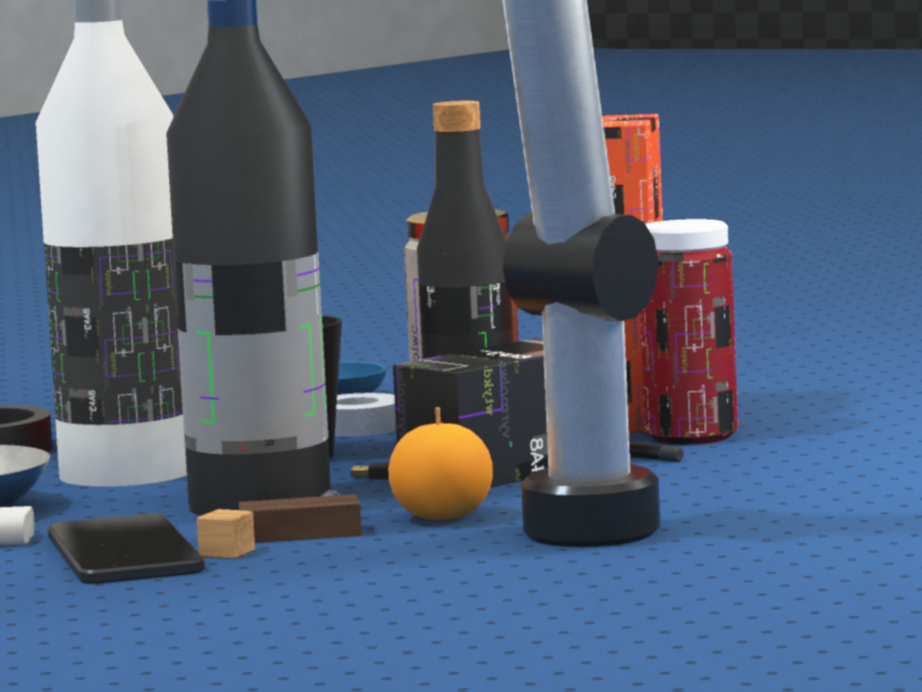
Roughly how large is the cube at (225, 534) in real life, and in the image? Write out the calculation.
True span ≈ 3.2 cm
Endpoints: (198, 534), (254, 534)
Apparent span = 254 − 198 = 56 px
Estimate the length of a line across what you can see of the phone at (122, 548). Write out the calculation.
True span ≈ 7.3 cm
Endpoints: (61, 554), (188, 542)
Apparent span = √((188 − 61)² + (554 − 542)²) = 128 px
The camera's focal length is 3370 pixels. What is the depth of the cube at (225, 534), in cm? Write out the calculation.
Distance = focal length × true span / apparent span = 3370 × 3.2 / 56 = 192.6 cm
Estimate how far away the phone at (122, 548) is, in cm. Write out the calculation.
Distance = focal length × true span / apparent span = 3370 × 7.3 / 128 = 192.2 cm
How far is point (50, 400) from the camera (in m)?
2.517
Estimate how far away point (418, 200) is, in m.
3.773
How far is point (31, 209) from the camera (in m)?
3.877
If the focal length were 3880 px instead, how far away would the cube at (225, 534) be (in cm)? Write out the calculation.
Distance = focal length × true span / apparent span = 3880 × 3.2 / 56 = 221.7 cm
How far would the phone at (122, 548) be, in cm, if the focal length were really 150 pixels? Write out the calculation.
Distance = focal length × true span / apparent span = 150 × 7.3 / 128 = 8.6 cm
